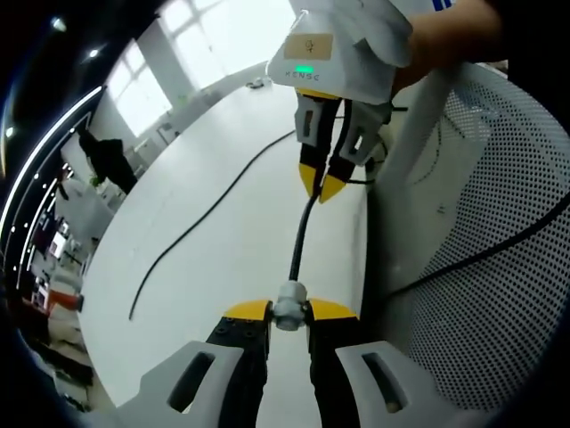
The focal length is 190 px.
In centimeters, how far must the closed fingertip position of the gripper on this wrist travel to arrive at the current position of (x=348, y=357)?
6.7

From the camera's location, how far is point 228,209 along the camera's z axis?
1.225ft

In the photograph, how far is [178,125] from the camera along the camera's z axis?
1.166 meters

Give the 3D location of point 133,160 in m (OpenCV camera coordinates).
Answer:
(-2.094, -0.758, 1.827)

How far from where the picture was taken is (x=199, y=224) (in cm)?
37.7

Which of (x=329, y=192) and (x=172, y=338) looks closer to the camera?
(x=329, y=192)

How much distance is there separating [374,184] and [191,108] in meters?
1.678

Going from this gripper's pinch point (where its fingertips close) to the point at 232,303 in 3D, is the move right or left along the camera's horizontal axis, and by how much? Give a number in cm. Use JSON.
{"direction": "left", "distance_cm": 8.3}

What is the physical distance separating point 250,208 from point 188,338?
261 millimetres

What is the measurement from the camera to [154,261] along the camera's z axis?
355mm

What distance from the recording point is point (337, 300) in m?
0.205

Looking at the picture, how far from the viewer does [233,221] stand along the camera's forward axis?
1.134 feet

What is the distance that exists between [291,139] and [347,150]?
0.356 m

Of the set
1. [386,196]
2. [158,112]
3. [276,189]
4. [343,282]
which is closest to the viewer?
[343,282]

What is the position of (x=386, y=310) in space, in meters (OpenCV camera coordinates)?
(0.113, 0.109, 0.176)

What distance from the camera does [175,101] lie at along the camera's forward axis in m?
2.063

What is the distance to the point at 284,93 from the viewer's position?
0.833 m

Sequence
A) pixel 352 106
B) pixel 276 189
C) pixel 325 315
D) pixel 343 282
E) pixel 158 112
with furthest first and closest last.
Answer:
pixel 158 112, pixel 276 189, pixel 343 282, pixel 352 106, pixel 325 315

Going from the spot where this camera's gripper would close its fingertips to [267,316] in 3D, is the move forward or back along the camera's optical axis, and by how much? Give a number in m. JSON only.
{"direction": "back", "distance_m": 0.023}

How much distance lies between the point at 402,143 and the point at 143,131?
400.0cm

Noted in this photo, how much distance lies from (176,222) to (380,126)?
46.4cm

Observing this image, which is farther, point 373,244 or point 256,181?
point 256,181

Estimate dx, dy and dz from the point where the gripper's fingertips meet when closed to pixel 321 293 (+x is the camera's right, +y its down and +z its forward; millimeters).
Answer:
(38, 37, 101)

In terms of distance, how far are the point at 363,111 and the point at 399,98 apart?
2321 millimetres

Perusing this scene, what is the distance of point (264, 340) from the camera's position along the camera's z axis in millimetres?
69

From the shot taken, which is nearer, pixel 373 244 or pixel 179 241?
pixel 373 244

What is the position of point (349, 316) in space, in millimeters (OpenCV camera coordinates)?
(31, 50, 82)
